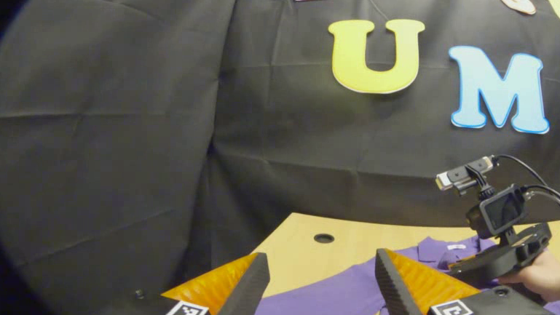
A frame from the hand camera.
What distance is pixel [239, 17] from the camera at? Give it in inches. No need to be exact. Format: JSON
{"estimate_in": 40}
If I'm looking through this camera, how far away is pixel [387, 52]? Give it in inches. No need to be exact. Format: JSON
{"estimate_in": 27}
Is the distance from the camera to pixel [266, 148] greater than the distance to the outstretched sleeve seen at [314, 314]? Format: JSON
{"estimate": true}
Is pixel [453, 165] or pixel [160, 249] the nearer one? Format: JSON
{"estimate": "pixel [453, 165]"}
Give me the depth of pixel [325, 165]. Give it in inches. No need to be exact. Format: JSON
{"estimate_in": 32}
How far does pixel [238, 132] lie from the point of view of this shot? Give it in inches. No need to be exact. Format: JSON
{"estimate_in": 39}
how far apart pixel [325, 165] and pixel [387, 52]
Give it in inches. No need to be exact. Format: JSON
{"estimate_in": 21}
